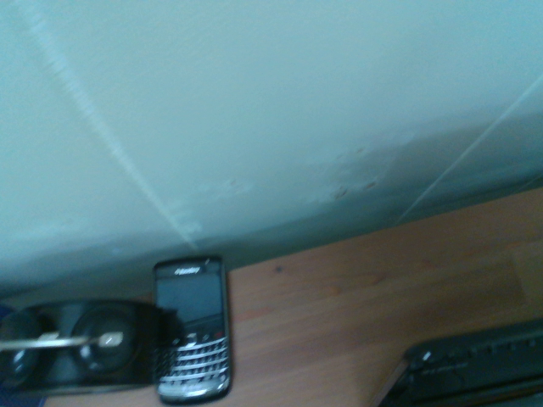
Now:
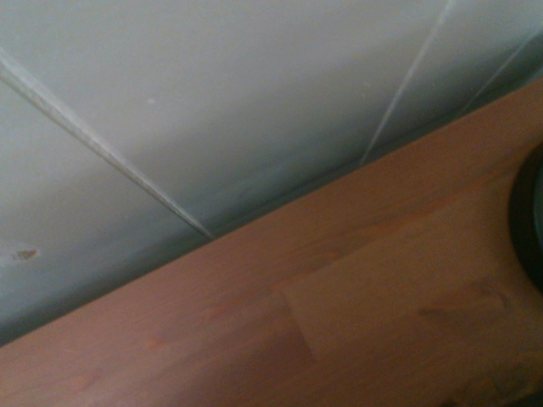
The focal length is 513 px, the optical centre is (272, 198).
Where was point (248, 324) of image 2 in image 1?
[485, 267]
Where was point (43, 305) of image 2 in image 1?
[295, 237]
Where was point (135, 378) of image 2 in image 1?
[407, 285]
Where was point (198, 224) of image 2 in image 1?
[416, 202]
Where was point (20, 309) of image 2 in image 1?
[292, 234]
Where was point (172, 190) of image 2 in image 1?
[457, 168]
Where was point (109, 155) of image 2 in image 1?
[485, 134]
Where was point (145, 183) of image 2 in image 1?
[461, 158]
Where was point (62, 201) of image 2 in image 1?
[432, 156]
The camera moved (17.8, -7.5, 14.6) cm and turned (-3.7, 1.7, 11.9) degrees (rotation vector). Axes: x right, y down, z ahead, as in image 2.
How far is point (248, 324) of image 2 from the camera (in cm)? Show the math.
In image 1: (485, 267)
Lens distortion: small
With the camera's turn undone = (485, 267) rotated by (3.7, -1.7, -11.9) degrees = (473, 190)
Parallax in x = 473 - 248 = 225 px
Pixels from centre = 473 - 272 = 201 px
Depth = (focal length * move right - pixels from centre * move ahead) / parallax = (513 * 17.8 - 201 * 14.6) / 225 = (9131.4 - 2934.6) / 225 = 6196.8 / 225 = 27.5 cm
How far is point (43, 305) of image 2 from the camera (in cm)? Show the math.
In image 1: (295, 237)
Lens distortion: small
With the camera's turn undone = (295, 237) rotated by (3.7, -1.7, -11.9) degrees = (284, 200)
Parallax in x = 284 - 43 = 241 px
Pixels from centre = 284 - 272 = 12 px
Depth = (focal length * move right - pixels from centre * move ahead) / parallax = (513 * 17.8 - 12 * 14.6) / 241 = (9131.4 - 175.2) / 241 = 8956.2 / 241 = 37.2 cm
